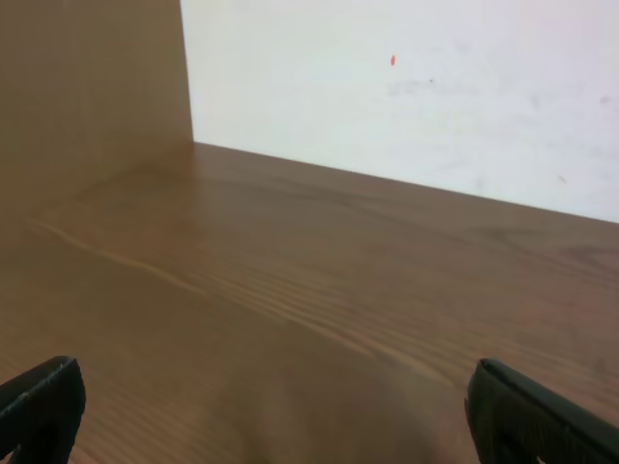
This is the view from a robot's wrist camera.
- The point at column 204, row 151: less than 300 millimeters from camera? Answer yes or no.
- No.
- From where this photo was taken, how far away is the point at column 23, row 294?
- About 381 millimeters.
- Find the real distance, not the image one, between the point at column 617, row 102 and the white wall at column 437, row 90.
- About 193 millimeters.
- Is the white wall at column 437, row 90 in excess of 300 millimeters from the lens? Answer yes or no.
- Yes.
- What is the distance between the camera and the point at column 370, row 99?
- About 608 millimeters.
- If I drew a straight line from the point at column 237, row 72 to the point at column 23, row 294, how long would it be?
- About 462 millimeters.
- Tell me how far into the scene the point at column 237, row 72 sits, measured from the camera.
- About 674 millimeters.
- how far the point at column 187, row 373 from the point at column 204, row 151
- About 499 millimeters.
